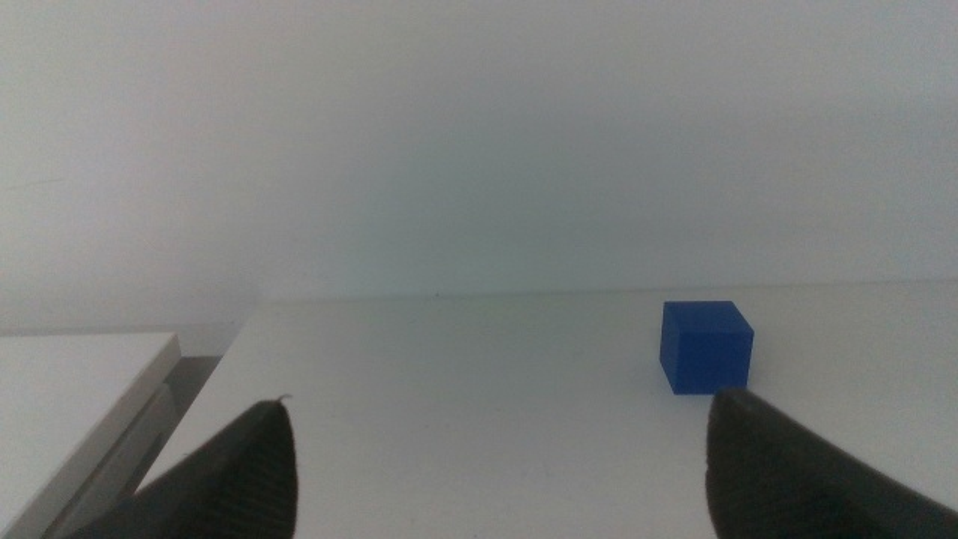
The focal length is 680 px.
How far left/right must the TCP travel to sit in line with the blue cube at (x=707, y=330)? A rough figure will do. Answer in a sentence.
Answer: The arm's lateral step to align the jaws with the blue cube at (x=707, y=330) is 15cm to the right.
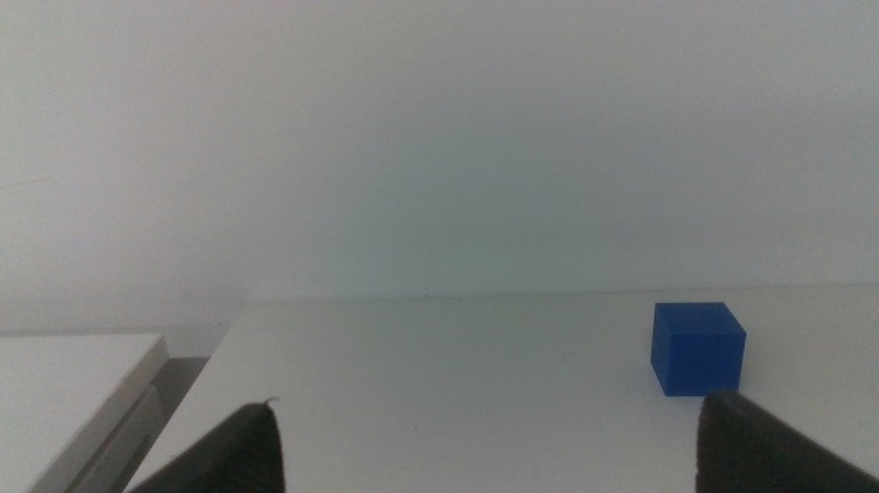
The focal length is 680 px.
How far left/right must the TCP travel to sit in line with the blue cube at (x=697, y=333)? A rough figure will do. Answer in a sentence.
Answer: The arm's lateral step to align the jaws with the blue cube at (x=697, y=333) is 15cm to the right.
